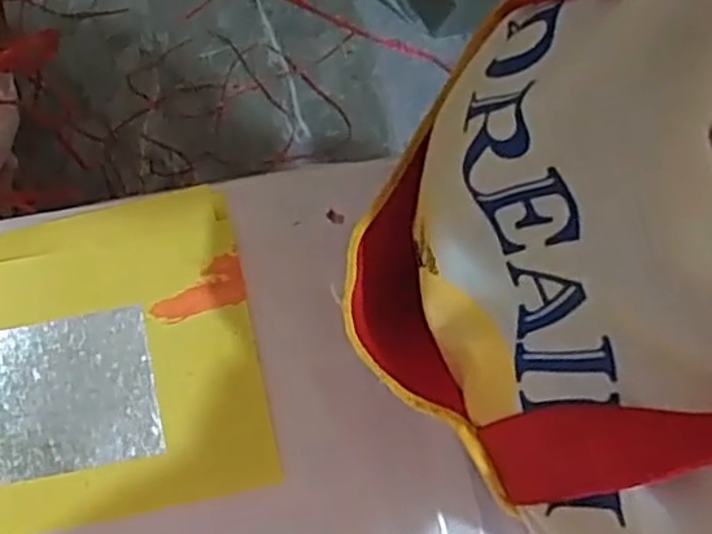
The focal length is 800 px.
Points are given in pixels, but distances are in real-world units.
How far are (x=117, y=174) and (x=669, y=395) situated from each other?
1.23 meters

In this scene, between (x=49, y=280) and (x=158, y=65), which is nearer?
(x=49, y=280)

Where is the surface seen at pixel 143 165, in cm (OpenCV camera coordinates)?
(-37.3, -17.7, 134.3)

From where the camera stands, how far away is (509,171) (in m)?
0.26

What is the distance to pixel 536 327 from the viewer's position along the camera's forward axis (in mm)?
263

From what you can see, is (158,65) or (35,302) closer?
(35,302)

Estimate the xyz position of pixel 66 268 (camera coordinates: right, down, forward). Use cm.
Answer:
(-17.6, 0.2, 46.6)

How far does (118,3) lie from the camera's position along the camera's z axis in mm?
1387

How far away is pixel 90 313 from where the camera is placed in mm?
470

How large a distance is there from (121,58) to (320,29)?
373 mm

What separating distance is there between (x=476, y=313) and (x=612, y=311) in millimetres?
47

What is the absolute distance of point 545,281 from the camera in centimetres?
26.2

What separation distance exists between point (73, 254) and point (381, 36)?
1.11 m

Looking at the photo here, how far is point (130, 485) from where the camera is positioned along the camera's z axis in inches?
18.28

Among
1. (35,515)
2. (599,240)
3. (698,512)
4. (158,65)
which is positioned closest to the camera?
(698,512)

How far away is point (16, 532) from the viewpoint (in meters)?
0.45

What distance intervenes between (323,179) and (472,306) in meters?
0.25

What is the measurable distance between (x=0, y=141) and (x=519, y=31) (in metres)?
0.41

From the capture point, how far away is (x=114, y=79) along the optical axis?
4.474ft

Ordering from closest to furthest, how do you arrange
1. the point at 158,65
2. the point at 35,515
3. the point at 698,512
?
the point at 698,512
the point at 35,515
the point at 158,65

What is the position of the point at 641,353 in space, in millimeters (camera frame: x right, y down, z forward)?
(74, 22, 236)

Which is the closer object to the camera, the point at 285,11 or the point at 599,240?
the point at 599,240

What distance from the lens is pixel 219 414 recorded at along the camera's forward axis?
0.48m
